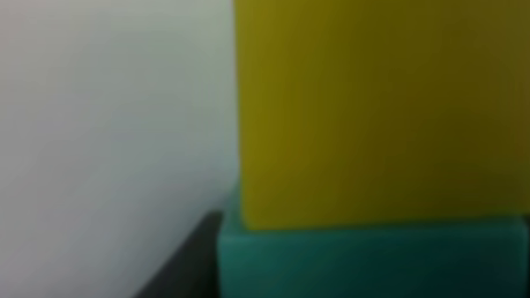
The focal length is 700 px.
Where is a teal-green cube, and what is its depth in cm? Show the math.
Pixel: (426, 282)
Opposite edges: (219, 269), (527, 269)
Apparent size = 527 - 219 = 308 px
Real size ~ 4.3 cm
Distance = focal length * real size / apparent size = 700 * 4.3 / 308 = 9.8 cm
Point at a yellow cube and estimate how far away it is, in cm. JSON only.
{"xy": [395, 34], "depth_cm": 9.1}
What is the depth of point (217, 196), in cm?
12.7
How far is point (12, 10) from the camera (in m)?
0.117
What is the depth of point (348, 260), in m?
0.096
